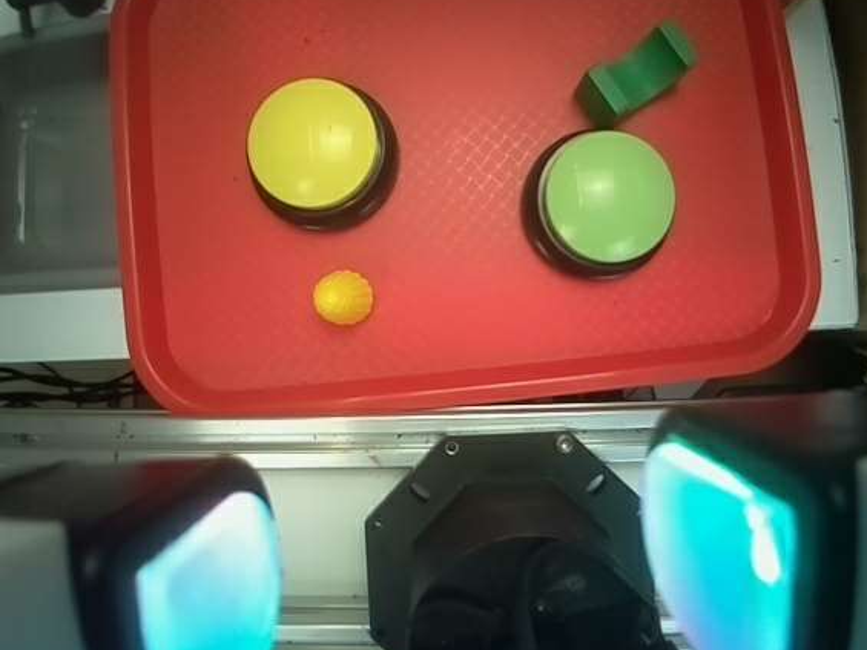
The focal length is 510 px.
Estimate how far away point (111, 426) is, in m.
0.295
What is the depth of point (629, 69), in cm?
28.5
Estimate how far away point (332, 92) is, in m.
0.269
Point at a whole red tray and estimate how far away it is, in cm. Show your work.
Pixel: (461, 374)
Edge pixels: (115, 177), (804, 156)
Size in the image = √((804 - 115)² + (177 - 156)²) = 689 px
True size ≈ 41.7 cm
Depth = focal length · true size / size in the image = 510 · 41.7 / 689 = 30.9 cm
